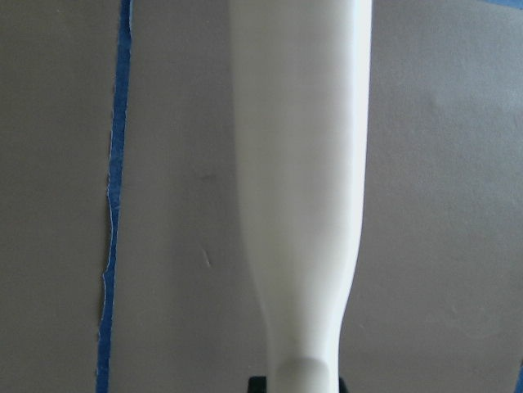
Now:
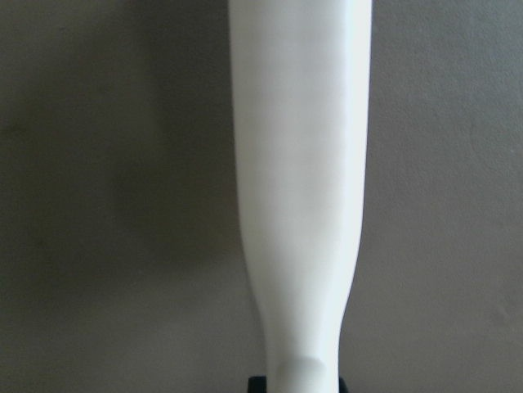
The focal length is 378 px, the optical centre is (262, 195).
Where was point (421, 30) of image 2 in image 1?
[431, 157]
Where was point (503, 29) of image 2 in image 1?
[468, 161]
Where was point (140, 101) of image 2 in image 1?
hidden
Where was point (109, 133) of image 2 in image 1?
hidden
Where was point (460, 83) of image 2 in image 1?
[446, 185]
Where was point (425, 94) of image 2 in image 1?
[429, 188]
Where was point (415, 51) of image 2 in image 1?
[427, 166]
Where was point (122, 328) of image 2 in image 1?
[239, 305]
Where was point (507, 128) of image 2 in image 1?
[465, 210]
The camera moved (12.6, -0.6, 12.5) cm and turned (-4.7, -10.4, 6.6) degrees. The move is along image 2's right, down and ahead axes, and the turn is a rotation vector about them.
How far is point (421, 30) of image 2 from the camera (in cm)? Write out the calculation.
In image 1: (431, 157)
Lens distortion: small
With the camera's turn undone = (431, 157) rotated by (4.7, 10.4, -6.6) degrees = (517, 94)
Shift in x = 517 − 421 = 96 px
Pixels from centre = 517 − 262 = 255 px
Depth = (focal length × move right − pixels from centre × move ahead) / shift = (378 × 12.6 − 255 × 12.5) / 96 = (4762.8 − 3187.5) / 96 = 1575.3 / 96 = 16.4 cm
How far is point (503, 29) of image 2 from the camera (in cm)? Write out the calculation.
In image 1: (468, 161)
Lens distortion: small
With the camera's turn undone = (468, 161) rotated by (4.7, 10.4, -6.6) degrees = (564, 92)
Shift in y = 92 − 29 = 63 px
Pixels from centre = 92 − 195 = -103 px
Depth = (focal length × move down − pixels from centre × move ahead) / shift = (378 × (-0.6) − (-103) × 12.5) / 63 = (-226.8 − (-1287.5)) / 63 = 1060.7 / 63 = 16.8 cm
